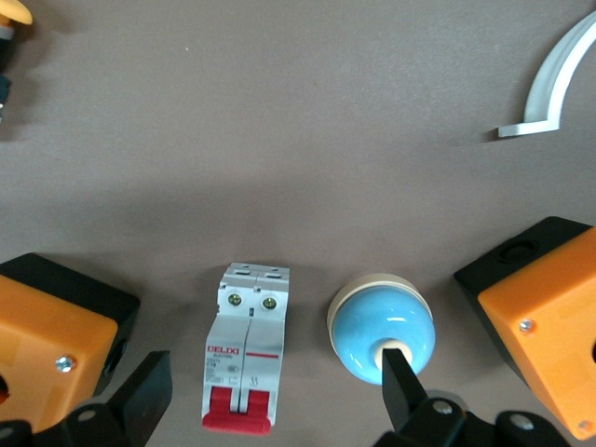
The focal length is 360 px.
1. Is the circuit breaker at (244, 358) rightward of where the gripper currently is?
No
